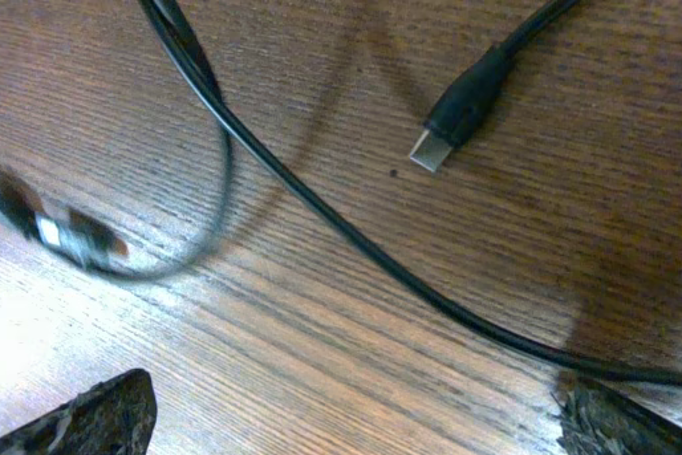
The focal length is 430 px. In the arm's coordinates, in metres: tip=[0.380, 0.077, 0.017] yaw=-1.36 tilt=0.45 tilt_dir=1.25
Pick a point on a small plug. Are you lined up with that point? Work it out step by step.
Small plug: pixel (466, 101)
Spot straight below the gripper: (398, 350)
Gap right in the picture: about 0.017 m
Gap up in the picture: about 0.064 m
Picture right, in the arm's axes = (cos(yaw), sin(yaw)) = (cos(-1.36), sin(-1.36)) = (0.209, -0.978)
Picture up, in the arm's axes = (-sin(yaw), cos(yaw)) = (0.978, 0.209)
Move = gap right * picture right + gap up * picture up = 0.017 * (0.209, -0.978) + 0.064 * (0.978, 0.209) = (0.066, -0.003) m
New position = tip + move = (0.380, 0.077) + (0.066, -0.003) = (0.446, 0.074) m
Distance to move = sqrt(0.066^2 + (-0.003)^2) = 0.066 m
Lined up (within 0.02 m)? 0.066 >= 0.02, so no
